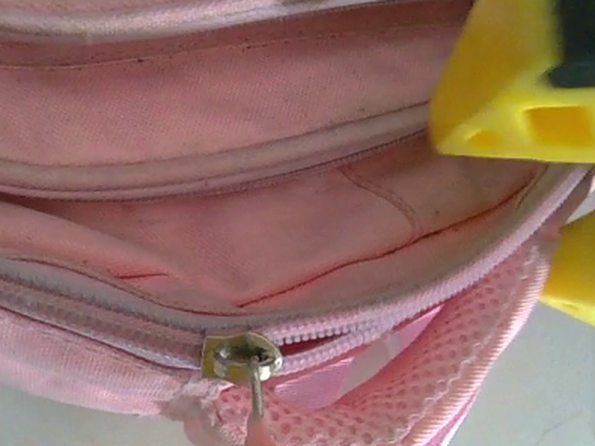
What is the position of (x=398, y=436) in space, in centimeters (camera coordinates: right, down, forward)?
(2.1, 4.5, 12.3)

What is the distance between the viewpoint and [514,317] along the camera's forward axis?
0.463 ft

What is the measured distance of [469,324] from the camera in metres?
0.136

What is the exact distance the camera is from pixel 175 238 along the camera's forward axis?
0.463 ft

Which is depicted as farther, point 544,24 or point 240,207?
point 240,207

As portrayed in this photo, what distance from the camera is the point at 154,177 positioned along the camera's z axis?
0.143 m

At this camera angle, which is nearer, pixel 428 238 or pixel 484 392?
pixel 428 238

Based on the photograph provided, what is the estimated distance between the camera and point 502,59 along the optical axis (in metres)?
0.094

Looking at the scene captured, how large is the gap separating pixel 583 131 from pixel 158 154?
0.305 ft

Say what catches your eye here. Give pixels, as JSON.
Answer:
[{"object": "mesh strap", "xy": [437, 375]}, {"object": "zip slider", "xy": [241, 356]}]

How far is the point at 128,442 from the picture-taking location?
16.3cm

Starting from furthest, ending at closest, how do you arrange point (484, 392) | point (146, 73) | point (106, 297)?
1. point (484, 392)
2. point (146, 73)
3. point (106, 297)

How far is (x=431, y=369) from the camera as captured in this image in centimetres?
13.1

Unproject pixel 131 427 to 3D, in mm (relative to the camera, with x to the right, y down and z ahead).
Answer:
(-48, 59, 164)

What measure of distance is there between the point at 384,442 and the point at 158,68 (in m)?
0.105

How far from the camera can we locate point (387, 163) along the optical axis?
154 mm

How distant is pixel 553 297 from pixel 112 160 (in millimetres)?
123
